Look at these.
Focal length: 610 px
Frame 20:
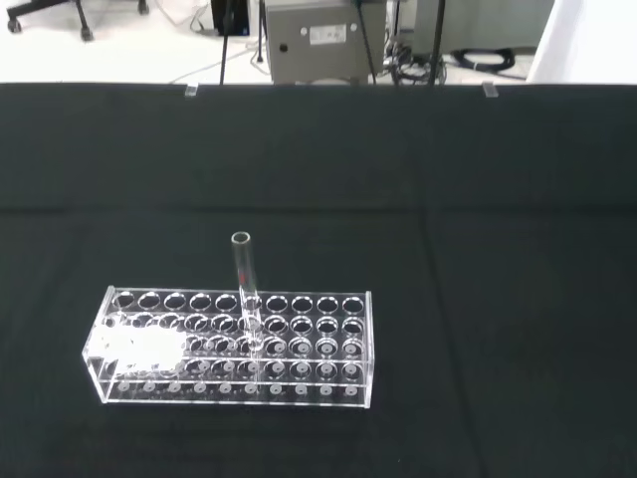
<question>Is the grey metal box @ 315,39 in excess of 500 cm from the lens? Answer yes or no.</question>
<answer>no</answer>
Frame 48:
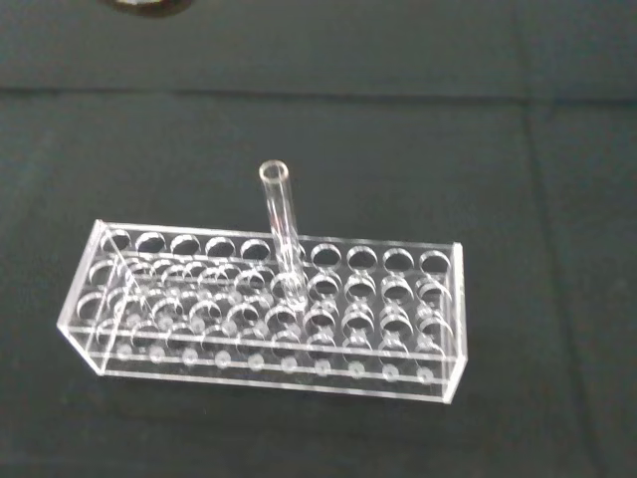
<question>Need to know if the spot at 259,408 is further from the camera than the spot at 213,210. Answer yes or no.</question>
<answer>no</answer>
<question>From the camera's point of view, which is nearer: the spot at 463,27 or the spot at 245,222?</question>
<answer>the spot at 245,222</answer>
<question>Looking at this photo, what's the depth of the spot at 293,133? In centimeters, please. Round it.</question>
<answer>about 57 cm</answer>
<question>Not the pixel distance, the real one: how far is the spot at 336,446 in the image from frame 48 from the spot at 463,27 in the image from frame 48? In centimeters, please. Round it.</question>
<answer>about 46 cm</answer>
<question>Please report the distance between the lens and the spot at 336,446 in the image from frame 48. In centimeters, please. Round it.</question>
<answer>about 40 cm</answer>
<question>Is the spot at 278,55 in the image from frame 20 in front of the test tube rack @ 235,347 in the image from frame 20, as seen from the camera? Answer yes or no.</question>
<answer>no</answer>
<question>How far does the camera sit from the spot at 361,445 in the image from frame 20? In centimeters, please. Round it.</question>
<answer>about 54 cm</answer>
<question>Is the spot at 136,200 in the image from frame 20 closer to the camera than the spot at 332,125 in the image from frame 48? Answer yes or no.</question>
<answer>no</answer>
